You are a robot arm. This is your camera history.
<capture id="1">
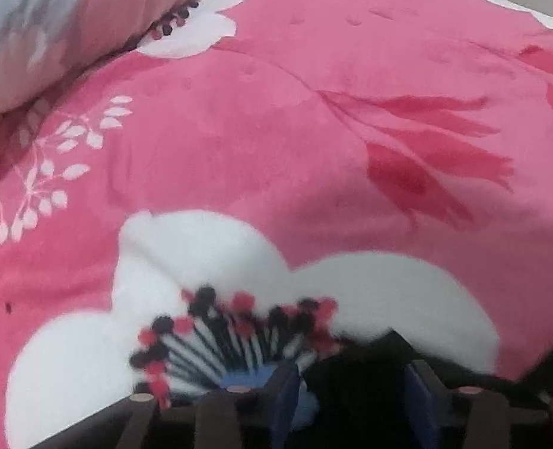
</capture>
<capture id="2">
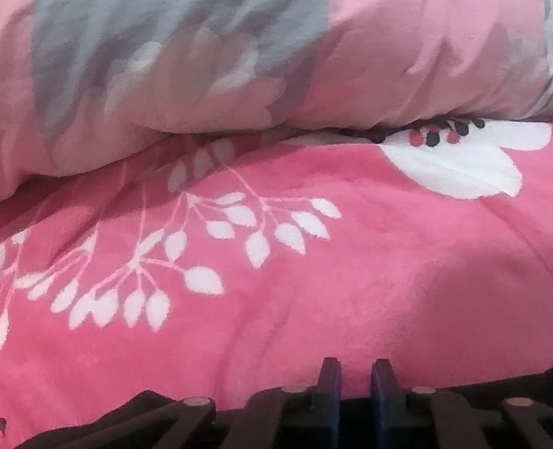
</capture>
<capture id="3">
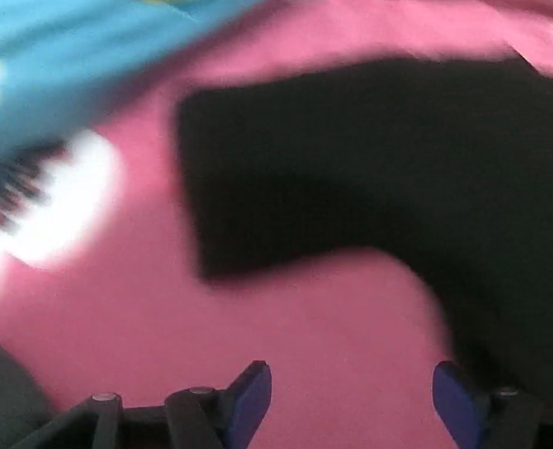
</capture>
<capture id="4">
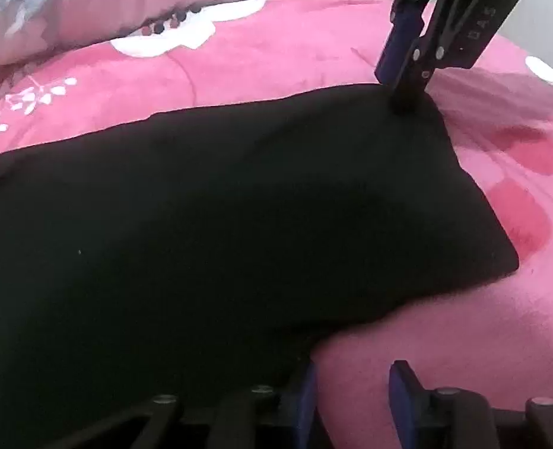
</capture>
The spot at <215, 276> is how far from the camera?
It's roughly 17.7 centimetres from the lens.
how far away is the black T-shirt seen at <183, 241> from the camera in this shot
Its depth is about 18.8 centimetres.
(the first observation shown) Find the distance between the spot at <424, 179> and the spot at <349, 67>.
~12.5 centimetres
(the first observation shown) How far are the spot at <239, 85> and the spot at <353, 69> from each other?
Estimated: 8.6 centimetres.
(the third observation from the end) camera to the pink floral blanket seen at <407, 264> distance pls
Somewhere near 19.2 centimetres.
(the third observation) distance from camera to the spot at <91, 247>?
That's 23.0 centimetres.
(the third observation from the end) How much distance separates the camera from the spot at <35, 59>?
Its depth is about 15.9 centimetres.
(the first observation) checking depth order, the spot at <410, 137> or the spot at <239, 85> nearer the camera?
I'd say the spot at <410, 137>.
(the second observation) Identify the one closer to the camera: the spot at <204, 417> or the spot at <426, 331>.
The spot at <204, 417>.
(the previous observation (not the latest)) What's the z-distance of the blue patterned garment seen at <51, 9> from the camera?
I'd estimate 24.5 centimetres.
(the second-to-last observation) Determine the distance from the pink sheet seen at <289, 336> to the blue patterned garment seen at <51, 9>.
Just about 26.0 centimetres.
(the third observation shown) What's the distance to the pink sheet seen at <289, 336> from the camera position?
Around 19.4 centimetres.
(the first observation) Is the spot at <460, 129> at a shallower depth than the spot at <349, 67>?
yes
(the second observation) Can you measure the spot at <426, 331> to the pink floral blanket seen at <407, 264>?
Approximately 3.8 centimetres.
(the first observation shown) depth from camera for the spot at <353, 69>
I'd say 31.7 centimetres.
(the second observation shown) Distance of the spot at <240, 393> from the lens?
The depth is 14.4 centimetres.
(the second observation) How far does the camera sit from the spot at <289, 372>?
15.1 centimetres, roughly.
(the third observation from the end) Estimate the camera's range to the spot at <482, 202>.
22.5 centimetres, roughly.
